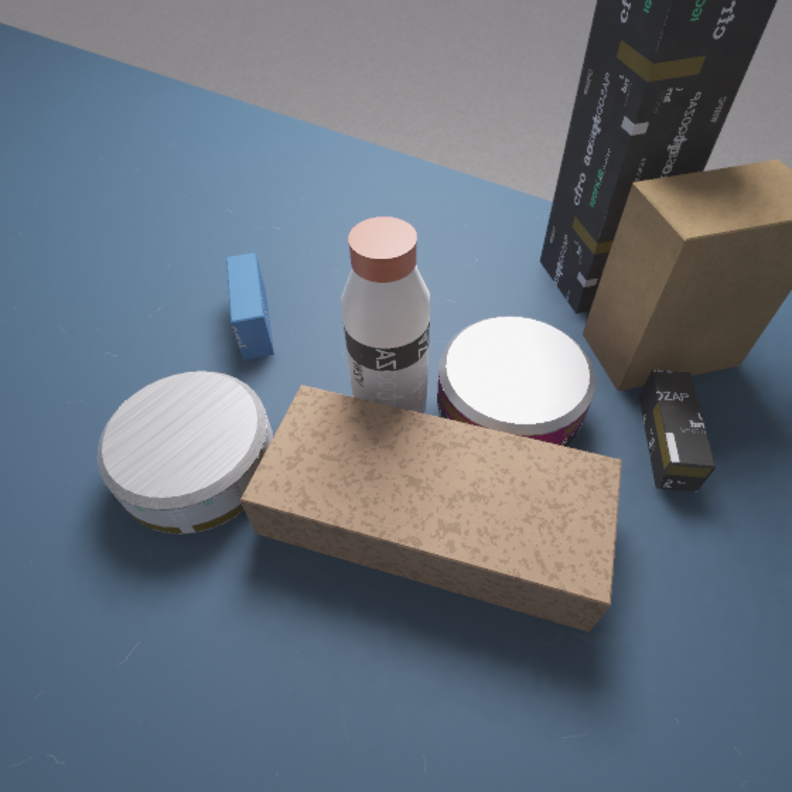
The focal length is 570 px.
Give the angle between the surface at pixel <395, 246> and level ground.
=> 0°.
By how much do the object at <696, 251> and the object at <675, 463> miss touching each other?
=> 0.7 cm.
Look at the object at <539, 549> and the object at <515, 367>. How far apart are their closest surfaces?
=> 0.3 cm.
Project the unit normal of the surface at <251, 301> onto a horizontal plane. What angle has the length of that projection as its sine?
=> 0°.
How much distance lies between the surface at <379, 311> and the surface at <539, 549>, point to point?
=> 12.6 cm.
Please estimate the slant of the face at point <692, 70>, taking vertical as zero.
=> 0°.
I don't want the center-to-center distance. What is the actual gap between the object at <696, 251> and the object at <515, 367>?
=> 2.4 cm.
